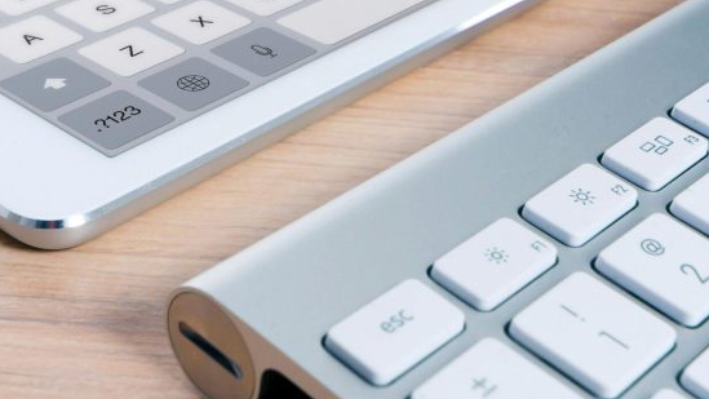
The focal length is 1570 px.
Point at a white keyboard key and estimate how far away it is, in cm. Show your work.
Pixel: (593, 335)
Opposite edges: (521, 311), (663, 358)
Size in the image = √((663 - 521)² + (358 - 311)²) = 150 px
Real size ≈ 1.8 cm
Depth = focal length × real size / size in the image = 1570 × 1.8 / 150 = 18.8 cm
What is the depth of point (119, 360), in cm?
21.3
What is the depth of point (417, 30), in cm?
26.7
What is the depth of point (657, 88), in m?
0.238
